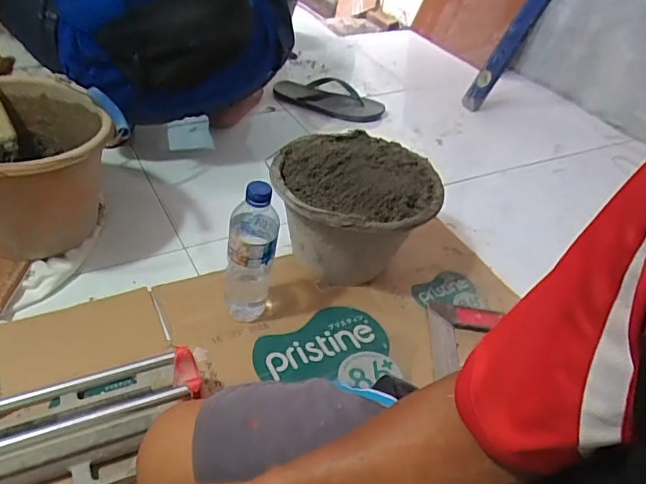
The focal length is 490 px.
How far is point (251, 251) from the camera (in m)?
0.645
